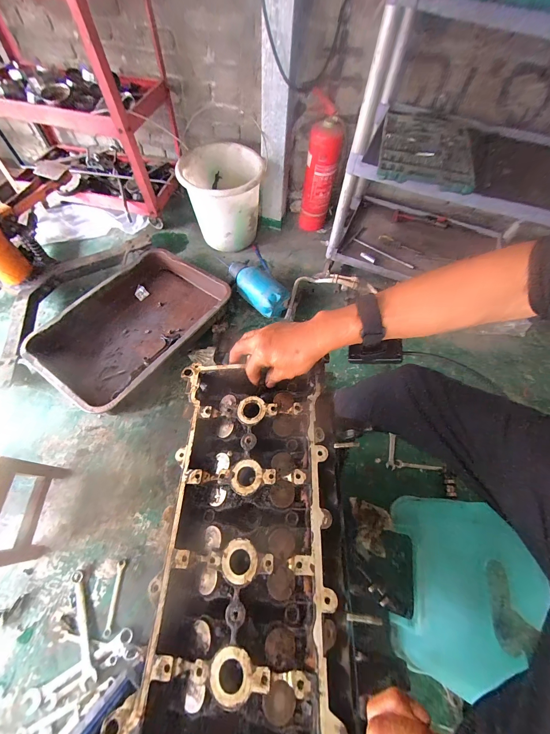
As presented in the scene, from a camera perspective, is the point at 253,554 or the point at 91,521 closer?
the point at 253,554

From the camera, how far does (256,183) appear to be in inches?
40.57

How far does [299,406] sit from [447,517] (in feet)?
1.595

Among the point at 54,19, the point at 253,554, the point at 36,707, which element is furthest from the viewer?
the point at 54,19

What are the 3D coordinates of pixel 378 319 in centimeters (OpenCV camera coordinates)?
(12.0, -5.5, 32.6)

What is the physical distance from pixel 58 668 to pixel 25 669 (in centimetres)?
7.3

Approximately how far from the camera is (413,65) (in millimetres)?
887

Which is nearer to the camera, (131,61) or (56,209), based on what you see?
(131,61)

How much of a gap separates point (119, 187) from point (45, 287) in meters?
0.524

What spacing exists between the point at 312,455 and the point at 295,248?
113.6 cm

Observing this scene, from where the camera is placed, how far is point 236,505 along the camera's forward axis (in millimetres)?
350

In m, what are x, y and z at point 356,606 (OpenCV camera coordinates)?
(0.196, 0.571, 0.673)

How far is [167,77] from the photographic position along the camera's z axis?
101.7cm

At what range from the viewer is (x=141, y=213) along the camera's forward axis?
119.8cm

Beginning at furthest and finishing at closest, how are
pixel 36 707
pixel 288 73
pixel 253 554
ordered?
pixel 288 73 > pixel 36 707 > pixel 253 554

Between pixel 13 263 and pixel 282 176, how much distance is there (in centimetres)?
104.3

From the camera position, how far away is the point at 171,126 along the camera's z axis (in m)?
1.139

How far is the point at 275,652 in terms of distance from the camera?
277mm

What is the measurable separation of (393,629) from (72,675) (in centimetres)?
72.8

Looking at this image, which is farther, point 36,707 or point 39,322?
point 39,322

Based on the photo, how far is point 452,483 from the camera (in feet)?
2.746

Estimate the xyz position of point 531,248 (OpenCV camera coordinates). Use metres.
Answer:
(0.238, -0.110, 0.261)

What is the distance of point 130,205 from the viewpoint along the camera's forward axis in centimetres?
116.0
